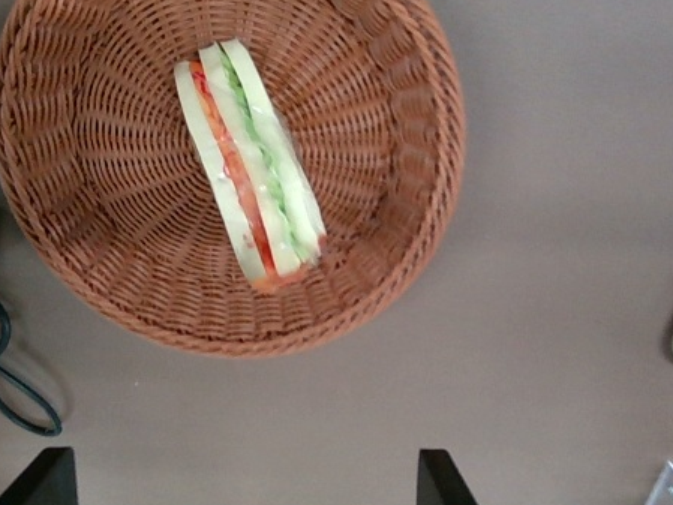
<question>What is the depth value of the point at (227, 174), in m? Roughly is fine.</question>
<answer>Close to 0.32 meters.</answer>
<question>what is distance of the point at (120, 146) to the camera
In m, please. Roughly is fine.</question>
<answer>That's 0.39 meters.</answer>
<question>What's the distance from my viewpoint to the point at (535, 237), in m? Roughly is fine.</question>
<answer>0.45 meters, roughly.</answer>
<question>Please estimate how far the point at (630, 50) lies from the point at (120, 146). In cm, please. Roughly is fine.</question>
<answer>~34 centimeters</answer>
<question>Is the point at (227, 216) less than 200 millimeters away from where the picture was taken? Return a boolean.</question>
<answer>False</answer>
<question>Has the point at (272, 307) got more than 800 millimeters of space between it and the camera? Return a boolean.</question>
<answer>False</answer>
